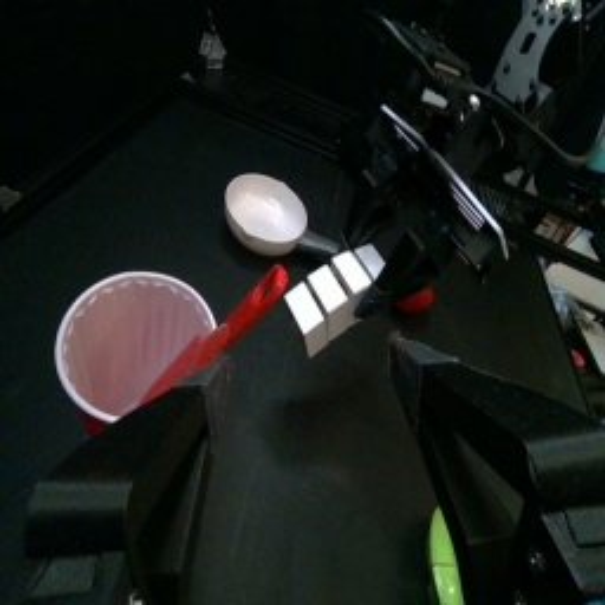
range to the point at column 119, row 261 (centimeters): 42.9
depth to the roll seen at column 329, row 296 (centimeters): 31.8
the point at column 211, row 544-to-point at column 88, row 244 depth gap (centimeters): 14.4
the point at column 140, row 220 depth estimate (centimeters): 47.5
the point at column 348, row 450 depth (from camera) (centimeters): 36.5
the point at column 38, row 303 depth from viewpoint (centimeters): 37.1
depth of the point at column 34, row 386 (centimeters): 32.3
